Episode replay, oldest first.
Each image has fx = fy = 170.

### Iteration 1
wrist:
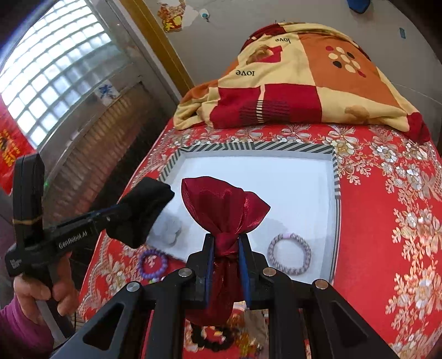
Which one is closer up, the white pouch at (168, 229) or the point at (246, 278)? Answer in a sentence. It looks like the point at (246, 278) is nearer.
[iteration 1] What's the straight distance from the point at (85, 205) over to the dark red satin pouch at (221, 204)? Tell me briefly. Straight line: 546 mm.

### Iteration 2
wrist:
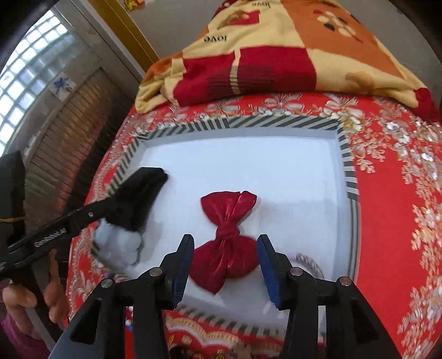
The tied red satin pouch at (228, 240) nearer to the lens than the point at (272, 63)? yes
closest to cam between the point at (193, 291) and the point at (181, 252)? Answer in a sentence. The point at (181, 252) sits closer.
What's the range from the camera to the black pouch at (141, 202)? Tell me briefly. About 214 mm from the camera.
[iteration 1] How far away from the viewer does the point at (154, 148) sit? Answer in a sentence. I'd say 508 mm.
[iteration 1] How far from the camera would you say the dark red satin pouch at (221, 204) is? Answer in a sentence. That's 117 mm.

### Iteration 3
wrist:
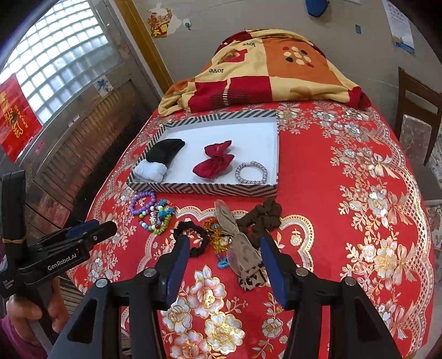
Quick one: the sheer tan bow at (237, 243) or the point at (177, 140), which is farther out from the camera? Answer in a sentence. That's the point at (177, 140).
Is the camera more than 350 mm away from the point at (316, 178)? no
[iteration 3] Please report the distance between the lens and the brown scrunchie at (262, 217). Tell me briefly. Depth: 234 mm.
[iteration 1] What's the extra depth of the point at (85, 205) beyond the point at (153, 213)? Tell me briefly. Around 215 mm, I think.
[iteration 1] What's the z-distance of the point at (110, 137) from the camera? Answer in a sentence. The point at (110, 137) sits about 475 mm away.
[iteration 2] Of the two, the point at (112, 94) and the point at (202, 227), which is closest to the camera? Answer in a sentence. The point at (202, 227) sits closer.
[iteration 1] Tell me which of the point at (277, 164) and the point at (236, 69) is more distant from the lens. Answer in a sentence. I'd go with the point at (236, 69).
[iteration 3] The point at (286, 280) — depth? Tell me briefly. Estimated at 73 mm.
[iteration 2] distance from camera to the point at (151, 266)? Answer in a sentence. It's 194 mm away.
